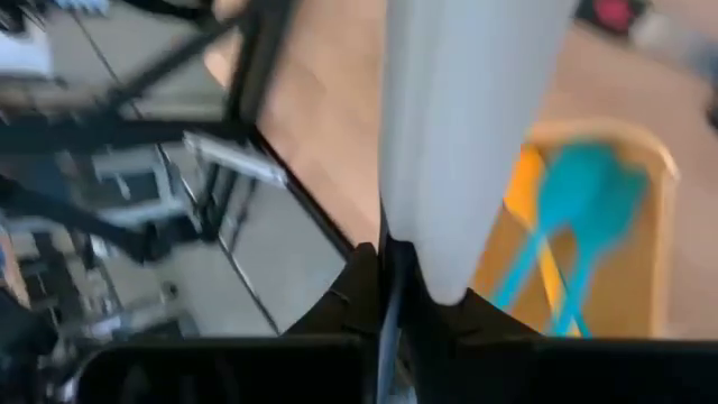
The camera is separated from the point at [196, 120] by 52.1 centimetres.
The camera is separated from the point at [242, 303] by 241.8 centimetres.
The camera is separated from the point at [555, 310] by 30.6 centimetres.
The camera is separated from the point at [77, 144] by 42.2 centimetres.
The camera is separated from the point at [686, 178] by 24.6 centimetres.
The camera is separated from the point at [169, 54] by 43.1 centimetres.
